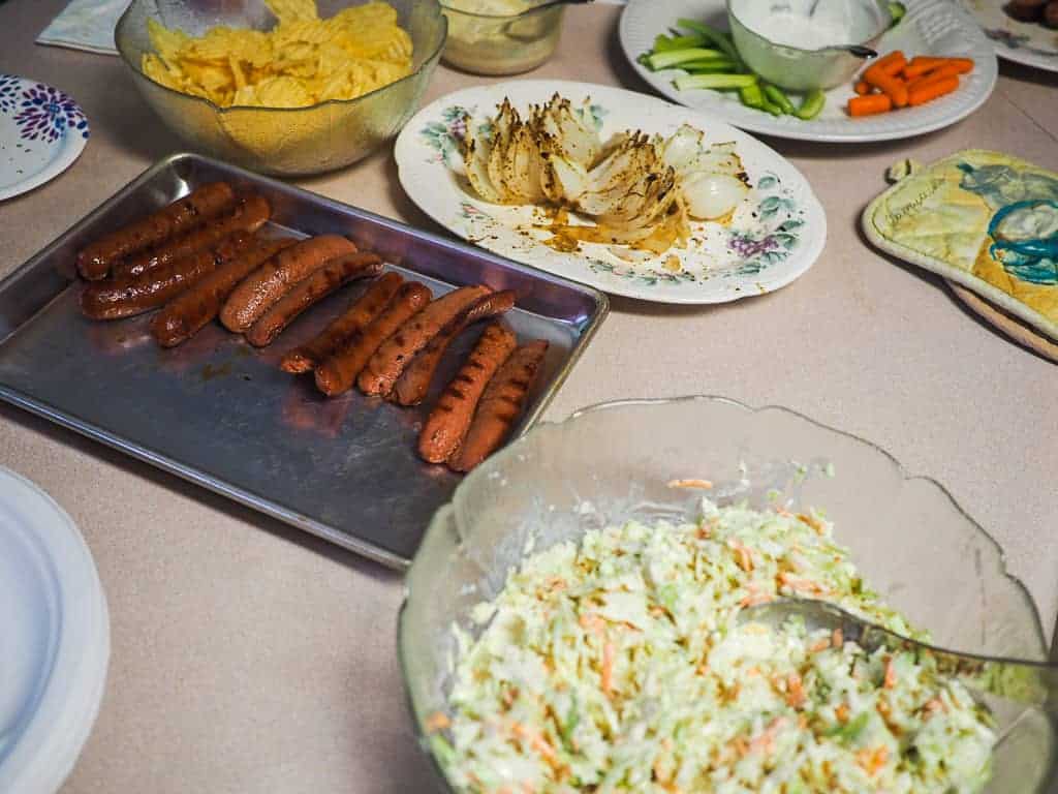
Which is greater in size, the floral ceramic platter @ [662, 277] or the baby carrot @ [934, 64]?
It's the floral ceramic platter.

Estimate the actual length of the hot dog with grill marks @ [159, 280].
About 12.5 cm, I think.

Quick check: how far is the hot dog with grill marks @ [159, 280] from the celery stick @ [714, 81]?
They're about 50.7 cm apart.

